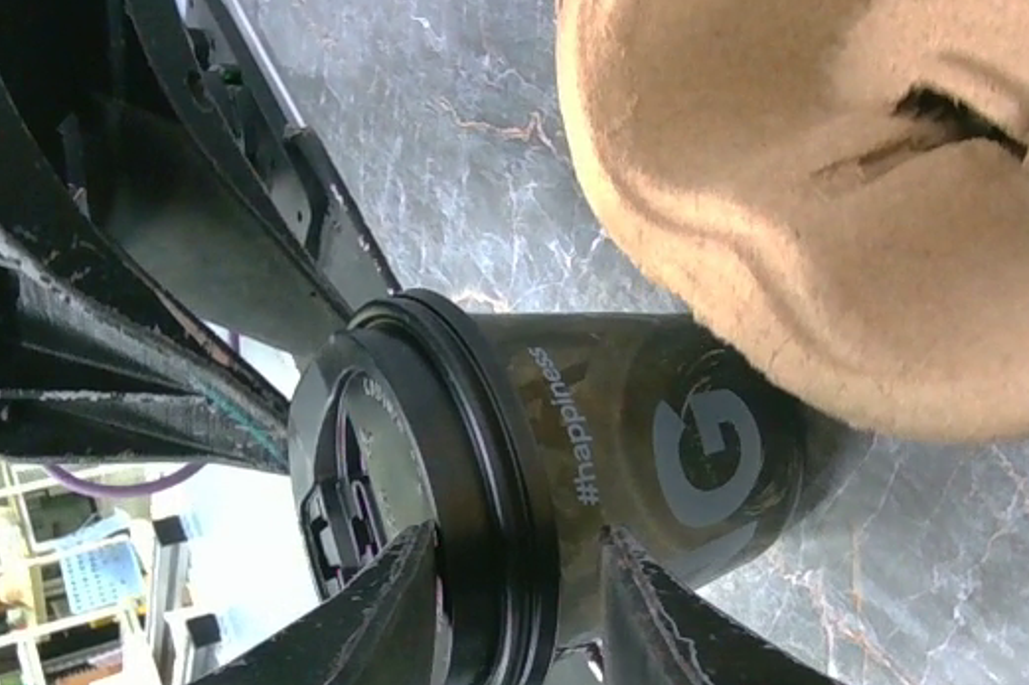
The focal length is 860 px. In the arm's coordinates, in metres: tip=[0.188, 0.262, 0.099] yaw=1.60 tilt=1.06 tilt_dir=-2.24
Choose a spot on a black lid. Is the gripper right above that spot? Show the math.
Black lid: pixel (415, 453)
Spot straight below the gripper: (516, 541)
Offset right in the image ~ -0.016 m
Offset up in the image ~ 0.014 m
Image right, in the arm's axes = (cos(yaw), sin(yaw)) = (cos(1.60), sin(1.60)) = (-0.029, 1.000)
Image up, in the arm's axes = (-sin(yaw), cos(yaw)) = (-1.000, -0.029)
Move = offset right * image right + offset up * image up = -0.016 * (-0.029, 1.000) + 0.014 * (-1.000, -0.029) = (-0.014, -0.016) m
Goal = tip + move = (0.188, 0.262) + (-0.014, -0.016) = (0.174, 0.246) m
Length of the move = sqrt((-0.014)**2 + (-0.016)**2) = 0.021 m
Lined up (within 0.02 m)? 0.021 >= 0.02, so no
